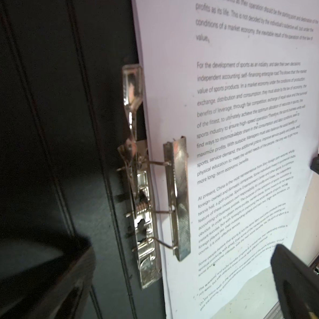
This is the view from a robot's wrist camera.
1. Could you work out how far sideways the hand has to go to line up with the silver metal spine clip located at (144, 192)?
Left by 1.9 cm
2. In gripper-forward terms, how far away is the silver metal spine clip located at (144, 192) from the tips?
2.0 cm
3. vertical offset, wrist-cam image, gripper line to the silver metal spine clip located at (144, 192)
Up by 2.6 cm
